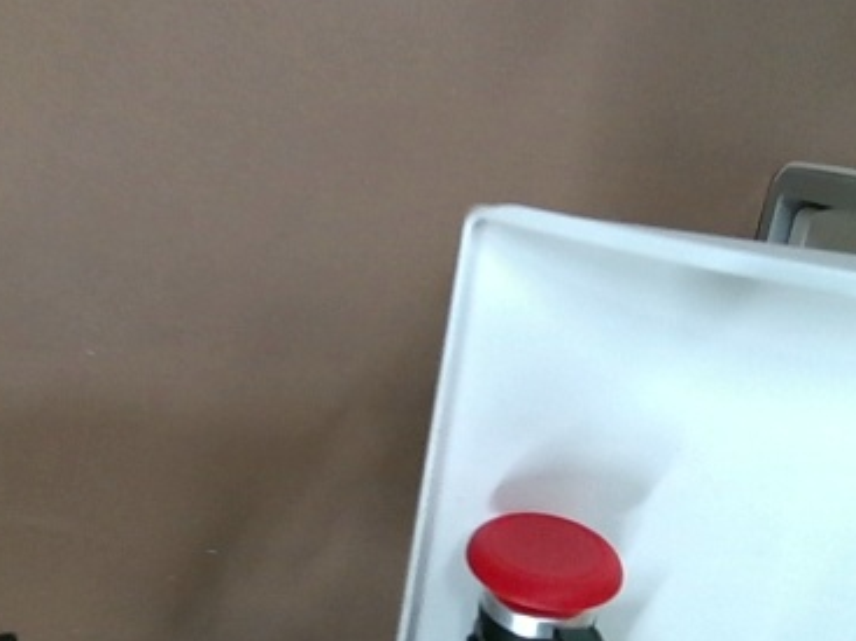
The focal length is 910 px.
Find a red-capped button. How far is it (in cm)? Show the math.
Pixel: (551, 569)
Endpoints: (469, 566), (621, 566)
Span in the image = 621 − 469 = 152 px
True span ≈ 3.5 cm
Distance = focal length × true span / span in the image = 910 × 3.5 / 152 = 21.0 cm
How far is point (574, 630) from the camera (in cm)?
14.5
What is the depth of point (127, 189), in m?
0.378
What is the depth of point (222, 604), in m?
0.432
